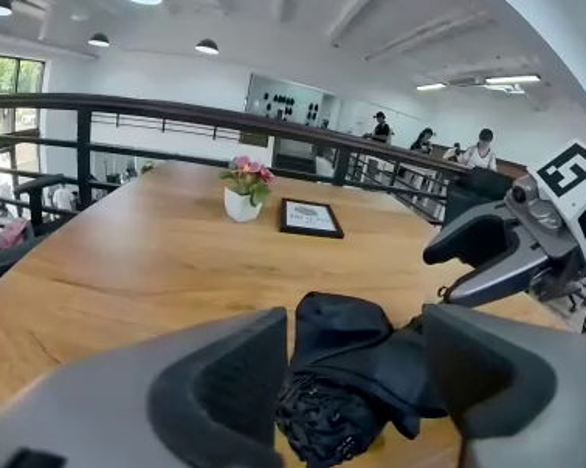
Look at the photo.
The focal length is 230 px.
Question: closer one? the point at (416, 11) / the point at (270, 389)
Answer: the point at (270, 389)

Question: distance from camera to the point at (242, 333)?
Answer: 7.9 cm

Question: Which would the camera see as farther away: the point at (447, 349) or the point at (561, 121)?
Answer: the point at (561, 121)

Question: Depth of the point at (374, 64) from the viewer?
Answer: 451.0 cm

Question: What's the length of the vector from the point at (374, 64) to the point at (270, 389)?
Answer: 635.0 cm

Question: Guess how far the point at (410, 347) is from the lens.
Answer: 19.5 cm

